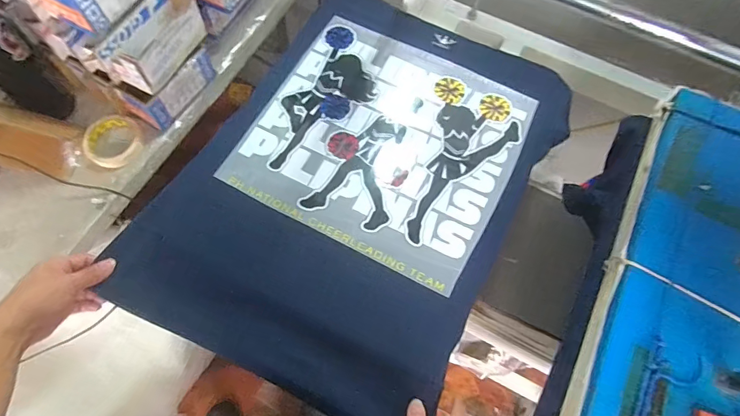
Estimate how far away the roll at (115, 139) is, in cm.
72.6
